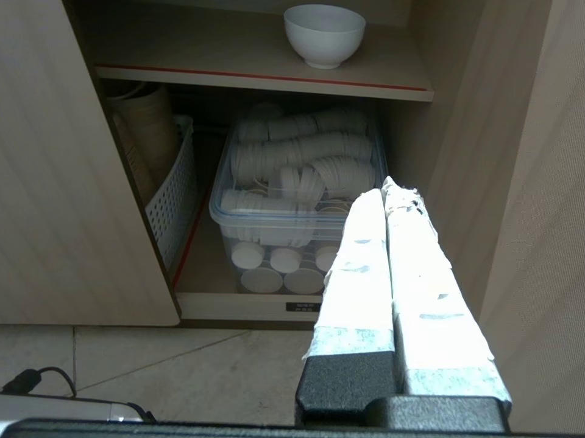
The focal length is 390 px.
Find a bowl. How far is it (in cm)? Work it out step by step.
Pixel: (325, 33)
Endpoints: (285, 30), (360, 43)
Span in the image = sqrt((360 - 285)^2 + (43 - 30)^2) = 76 px
Actual span: about 10.4 cm
Depth = focal length * actual span / span in the image = 390 * 10.4 / 76 = 53.4 cm
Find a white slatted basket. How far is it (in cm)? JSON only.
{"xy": [174, 188], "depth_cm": 74.3}
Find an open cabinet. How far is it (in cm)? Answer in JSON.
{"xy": [253, 55], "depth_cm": 58.3}
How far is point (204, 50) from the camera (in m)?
0.58
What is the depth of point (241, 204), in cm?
63.9
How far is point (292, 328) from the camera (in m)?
0.82
